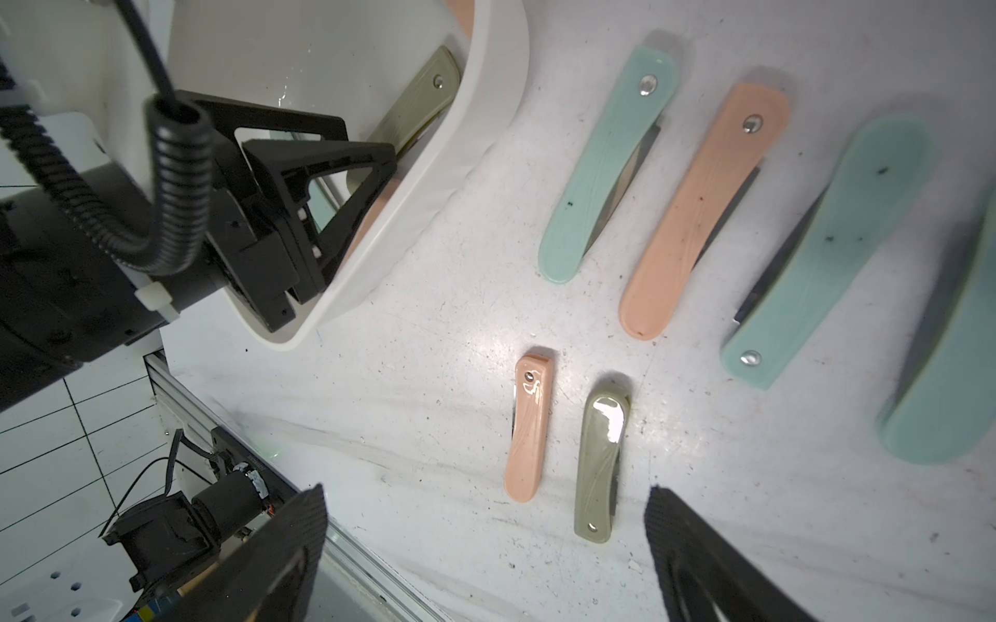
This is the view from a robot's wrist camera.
Question: how far to strafe and how far to raise or lower to aim at the mint-green knife at (887, 160)
[1] 5.0 inches right; 3.1 inches up
[2] 5.0 inches right; 3.1 inches down
[3] 5.0 inches left; 3.1 inches up
[4] 5.0 inches left; 3.1 inches down
Answer: [1] 5.0 inches right; 3.1 inches up

Question: how far forward must the claw go to be level with the mint-green knife at (887, 160)
[1] 1.6 inches
[2] 2.3 inches
[3] 1.0 inches
Answer: [2] 2.3 inches

